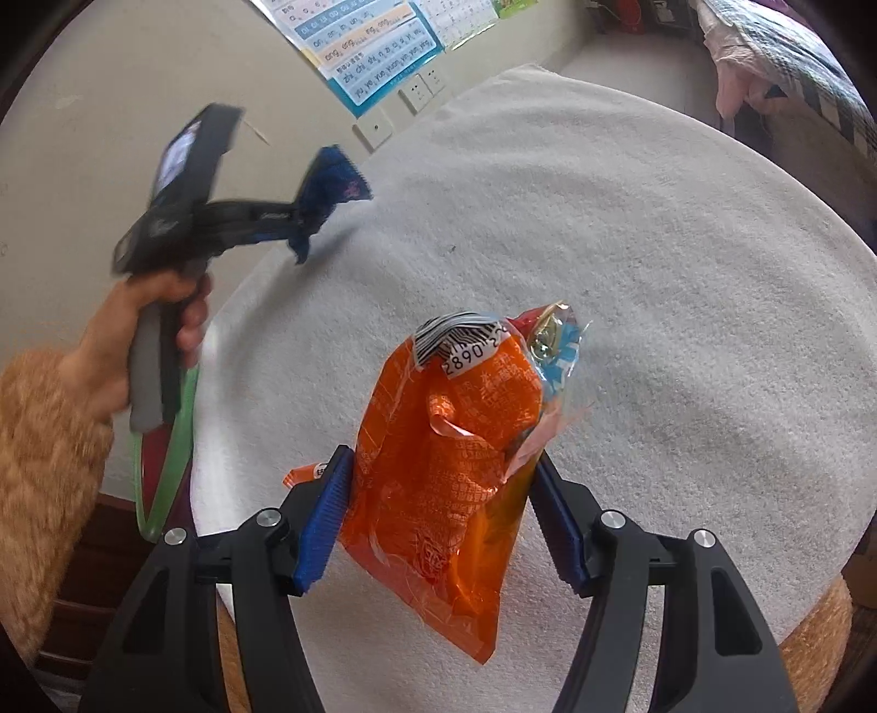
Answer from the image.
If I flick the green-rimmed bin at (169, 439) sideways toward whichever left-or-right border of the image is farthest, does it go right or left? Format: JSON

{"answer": "right"}

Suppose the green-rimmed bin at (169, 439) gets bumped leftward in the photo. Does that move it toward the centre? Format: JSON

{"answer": "no"}

